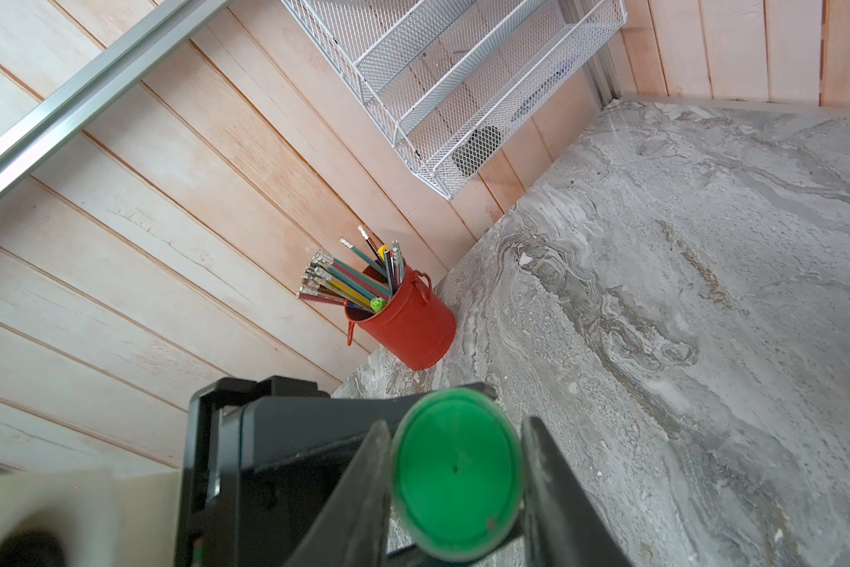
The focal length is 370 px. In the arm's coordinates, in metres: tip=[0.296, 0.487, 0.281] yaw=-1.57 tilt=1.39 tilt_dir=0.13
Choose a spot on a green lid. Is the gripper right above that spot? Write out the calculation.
Green lid: at (456, 450)
Spot straight below the gripper: (462, 442)
Error right in the image ≈ 0.002 m
Error up in the image ≈ -0.004 m
Image right, in the arm's axes = (cos(yaw), sin(yaw)) = (cos(-1.57), sin(-1.57)) = (0.001, -1.000)
Image up, in the arm's axes = (-sin(yaw), cos(yaw)) = (1.000, 0.001)
Move = error right * image right + error up * image up = 0.002 * (0.001, -1.000) + (-0.004) * (1.000, 0.001) = (-0.004, -0.002) m
Goal = tip + move = (0.296, 0.487) + (-0.004, -0.002) = (0.292, 0.485) m
Length of the move = sqrt((-0.004)^2 + (-0.002)^2) = 0.004 m
Lined up (within 0.02 m)? 0.004 < 0.02, so yes
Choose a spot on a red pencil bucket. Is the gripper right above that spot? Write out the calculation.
Red pencil bucket: at (412, 326)
Spot straight below the gripper: (462, 442)
Error right in the image ≈ -0.197 m
Error up in the image ≈ 0.237 m
Image right, in the arm's axes = (cos(yaw), sin(yaw)) = (cos(-1.57), sin(-1.57)) = (0.001, -1.000)
Image up, in the arm's axes = (-sin(yaw), cos(yaw)) = (1.000, 0.001)
Move = error right * image right + error up * image up = -0.197 * (0.001, -1.000) + 0.237 * (1.000, 0.001) = (0.237, 0.197) m
Goal = tip + move = (0.296, 0.487) + (0.237, 0.197) = (0.533, 0.684) m
Length of the move = sqrt(0.237^2 + 0.197^2) = 0.308 m
Lined up (within 0.02 m)? 0.308 >= 0.02, so no
